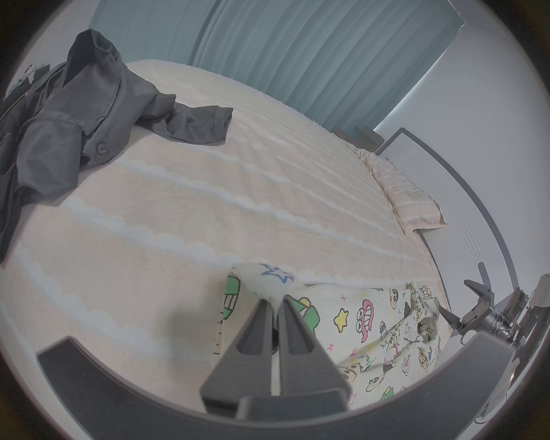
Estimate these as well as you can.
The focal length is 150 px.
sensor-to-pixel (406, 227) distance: 54 centimeters.
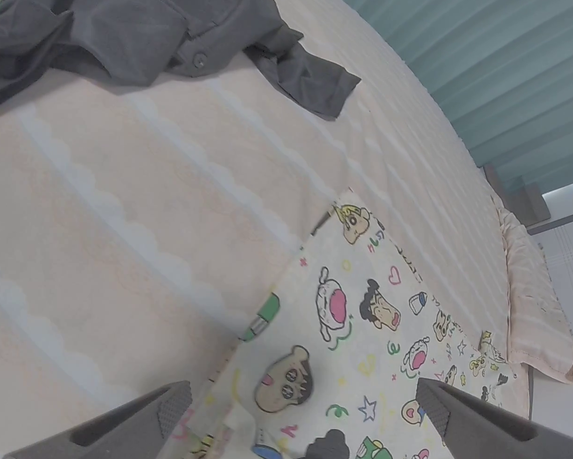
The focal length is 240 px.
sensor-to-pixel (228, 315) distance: 15 centimeters.
